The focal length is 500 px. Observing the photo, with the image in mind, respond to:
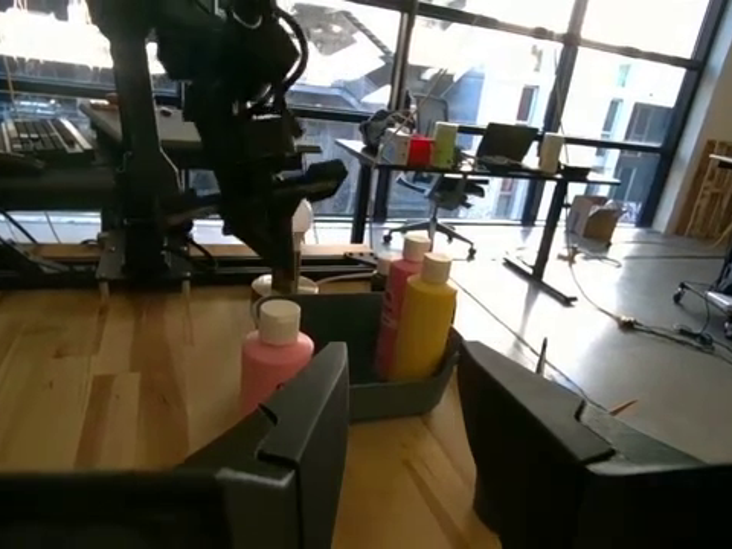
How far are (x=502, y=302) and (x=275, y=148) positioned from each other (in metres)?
2.706

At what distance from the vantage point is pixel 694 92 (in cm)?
465.8

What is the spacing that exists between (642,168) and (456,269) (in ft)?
9.090

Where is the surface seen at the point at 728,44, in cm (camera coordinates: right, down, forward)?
(323.6, -205.2, 436.8)

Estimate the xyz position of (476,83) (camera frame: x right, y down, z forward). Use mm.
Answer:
(860, -1490, 3831)

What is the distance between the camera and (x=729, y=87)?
452.3cm

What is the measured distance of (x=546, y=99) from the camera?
410.7cm

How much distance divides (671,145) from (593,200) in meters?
1.180

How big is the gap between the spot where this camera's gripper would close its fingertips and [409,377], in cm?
39.7

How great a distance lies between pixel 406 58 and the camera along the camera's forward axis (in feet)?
11.547

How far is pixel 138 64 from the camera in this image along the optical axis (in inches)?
24.45

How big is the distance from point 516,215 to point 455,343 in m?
4.194

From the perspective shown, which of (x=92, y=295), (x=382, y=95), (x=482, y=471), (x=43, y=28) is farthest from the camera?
(x=382, y=95)

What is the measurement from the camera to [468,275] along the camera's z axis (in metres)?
3.334

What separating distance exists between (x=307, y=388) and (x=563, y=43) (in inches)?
180.70

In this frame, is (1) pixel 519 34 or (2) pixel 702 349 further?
(1) pixel 519 34

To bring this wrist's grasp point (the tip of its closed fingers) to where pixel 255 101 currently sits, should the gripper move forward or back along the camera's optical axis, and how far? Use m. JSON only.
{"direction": "forward", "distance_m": 0.328}

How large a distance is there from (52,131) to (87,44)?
229.3 cm

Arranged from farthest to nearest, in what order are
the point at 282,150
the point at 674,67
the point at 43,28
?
1. the point at 674,67
2. the point at 43,28
3. the point at 282,150

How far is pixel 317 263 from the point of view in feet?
2.739

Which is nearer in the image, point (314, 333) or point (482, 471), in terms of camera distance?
point (482, 471)

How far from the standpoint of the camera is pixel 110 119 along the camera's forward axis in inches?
46.19

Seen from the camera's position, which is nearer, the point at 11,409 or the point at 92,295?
the point at 11,409

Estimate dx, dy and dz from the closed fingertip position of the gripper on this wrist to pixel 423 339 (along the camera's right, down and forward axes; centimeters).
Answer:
(4.5, 4.4, 37.1)

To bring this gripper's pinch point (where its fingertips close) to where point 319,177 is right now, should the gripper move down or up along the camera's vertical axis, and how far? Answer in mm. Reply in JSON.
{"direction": "up", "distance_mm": 112}

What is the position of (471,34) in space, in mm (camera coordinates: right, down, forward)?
(790, -1792, 3664)

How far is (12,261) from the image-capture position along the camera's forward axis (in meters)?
0.635
